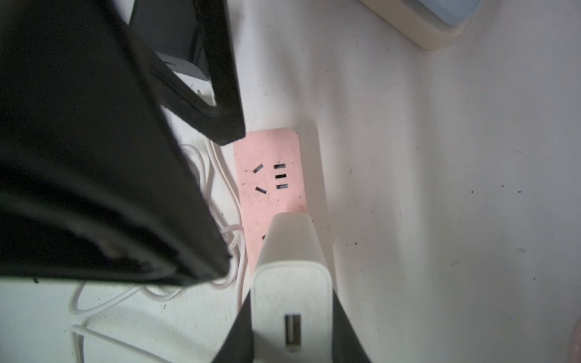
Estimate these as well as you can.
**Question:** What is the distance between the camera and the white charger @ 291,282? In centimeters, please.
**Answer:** 6

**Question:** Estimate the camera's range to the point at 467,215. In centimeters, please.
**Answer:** 18

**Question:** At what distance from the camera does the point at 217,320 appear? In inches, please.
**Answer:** 7

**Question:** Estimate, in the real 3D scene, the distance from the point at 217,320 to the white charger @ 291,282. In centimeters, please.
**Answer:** 14

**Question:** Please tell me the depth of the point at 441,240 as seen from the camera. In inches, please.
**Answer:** 7

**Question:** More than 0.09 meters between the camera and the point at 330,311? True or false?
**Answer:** false

